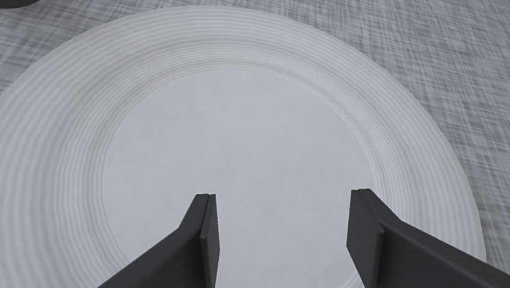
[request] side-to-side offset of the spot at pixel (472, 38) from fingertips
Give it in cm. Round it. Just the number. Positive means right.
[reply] +22
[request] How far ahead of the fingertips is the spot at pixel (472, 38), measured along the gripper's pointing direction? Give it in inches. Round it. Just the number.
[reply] 9
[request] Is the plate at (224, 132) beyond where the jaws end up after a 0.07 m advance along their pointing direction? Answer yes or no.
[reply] Yes
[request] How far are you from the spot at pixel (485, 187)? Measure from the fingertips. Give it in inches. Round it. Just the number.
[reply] 7
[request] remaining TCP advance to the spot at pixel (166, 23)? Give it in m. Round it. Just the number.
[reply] 0.14
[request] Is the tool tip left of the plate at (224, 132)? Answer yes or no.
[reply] No
